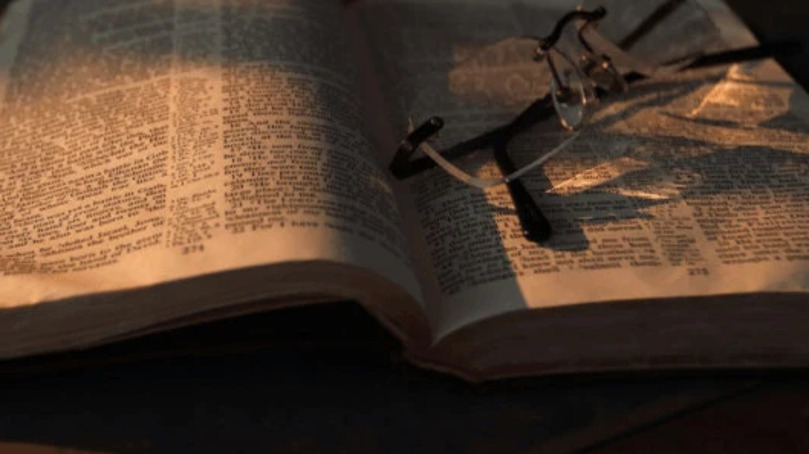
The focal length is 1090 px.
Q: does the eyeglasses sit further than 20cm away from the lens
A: yes
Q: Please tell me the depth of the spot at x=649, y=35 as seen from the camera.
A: In camera coordinates, the spot at x=649, y=35 has a depth of 39.8cm.
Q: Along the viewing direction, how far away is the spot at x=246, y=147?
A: The distance from the camera to the spot at x=246, y=147 comes out to 31.5cm.
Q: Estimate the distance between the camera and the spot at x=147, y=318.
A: Judging by eye, the spot at x=147, y=318 is 28.7cm from the camera.
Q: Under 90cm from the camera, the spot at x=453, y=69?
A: yes
